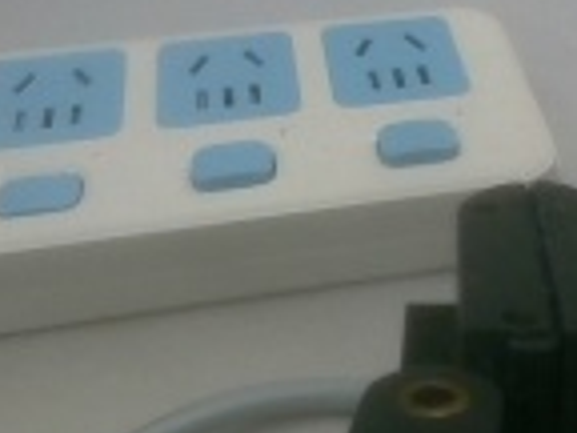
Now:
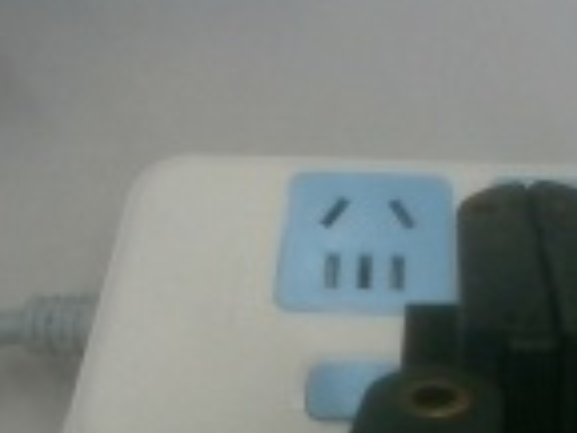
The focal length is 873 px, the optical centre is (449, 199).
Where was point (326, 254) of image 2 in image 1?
[15, 111]
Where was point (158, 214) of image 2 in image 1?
out of view
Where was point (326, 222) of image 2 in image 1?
[16, 91]
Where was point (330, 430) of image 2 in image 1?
[15, 223]
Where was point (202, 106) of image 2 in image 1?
out of view
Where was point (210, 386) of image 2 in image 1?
out of view
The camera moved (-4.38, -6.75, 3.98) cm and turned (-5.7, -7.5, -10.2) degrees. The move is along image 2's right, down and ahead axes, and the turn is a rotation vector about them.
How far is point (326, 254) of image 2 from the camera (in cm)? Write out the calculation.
Match in image 1: (15, 111)
Lens distortion: small
Corrected for the turn = (15, 111) rotated by (5.7, 7.5, 10.2) degrees = (171, -34)
Disparity in y = -34 - 254 = -288 px
Pixels from centre = -34 - 199 = -233 px
Depth = (focal length * move down - pixels from centre * move ahead) / disparity = (873 * (-6.75) - (-233) * 3.98) / (-288) = (-5892.75 - (-927.34)) / (-288) = -4965.41 / (-288) = 17.2 cm
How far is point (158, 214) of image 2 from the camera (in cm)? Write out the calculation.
Match in image 1: out of view, so can't triangulate
Depth by eye ≈ 17.6 cm
